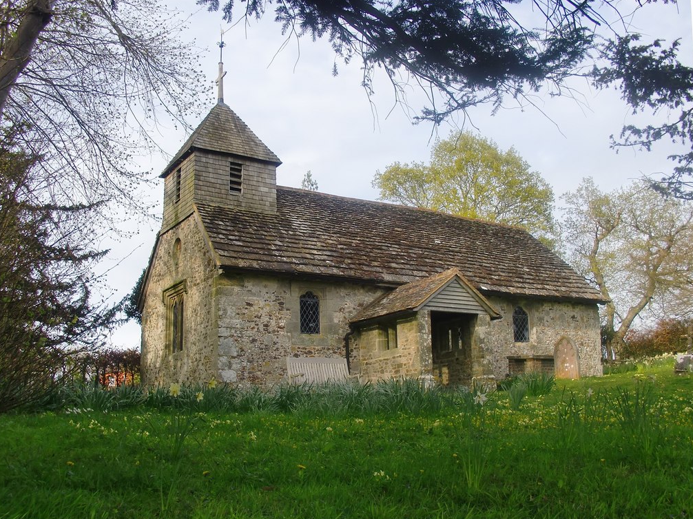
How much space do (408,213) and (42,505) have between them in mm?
21643

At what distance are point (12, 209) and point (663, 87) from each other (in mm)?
7155

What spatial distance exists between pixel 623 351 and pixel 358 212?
46.1 feet

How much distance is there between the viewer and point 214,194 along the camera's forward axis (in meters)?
19.9

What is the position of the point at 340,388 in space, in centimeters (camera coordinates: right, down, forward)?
(-11, 249, 1238)

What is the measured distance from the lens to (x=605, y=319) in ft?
101

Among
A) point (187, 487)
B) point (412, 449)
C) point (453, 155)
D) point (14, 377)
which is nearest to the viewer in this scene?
point (187, 487)

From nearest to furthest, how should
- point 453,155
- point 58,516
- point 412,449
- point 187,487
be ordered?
point 58,516 → point 187,487 → point 412,449 → point 453,155

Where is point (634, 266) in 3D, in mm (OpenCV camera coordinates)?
(5249, 119, 11687)

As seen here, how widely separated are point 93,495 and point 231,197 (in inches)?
609

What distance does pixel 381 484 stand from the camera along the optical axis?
6.00m

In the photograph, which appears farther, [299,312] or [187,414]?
[299,312]

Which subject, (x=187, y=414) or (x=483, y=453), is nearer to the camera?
(x=483, y=453)

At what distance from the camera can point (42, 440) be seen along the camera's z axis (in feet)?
24.7

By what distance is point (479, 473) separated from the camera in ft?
19.0

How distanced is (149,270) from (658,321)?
53.4ft

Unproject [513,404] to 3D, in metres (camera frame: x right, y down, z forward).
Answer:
(2.69, 2.33, 10.32)

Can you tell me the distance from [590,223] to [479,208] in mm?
11514

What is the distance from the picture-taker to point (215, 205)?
775 inches

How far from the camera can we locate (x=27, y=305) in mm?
7753

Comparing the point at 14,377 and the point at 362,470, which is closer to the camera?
the point at 362,470

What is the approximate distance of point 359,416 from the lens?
1002cm

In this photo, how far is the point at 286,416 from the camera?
1012 centimetres
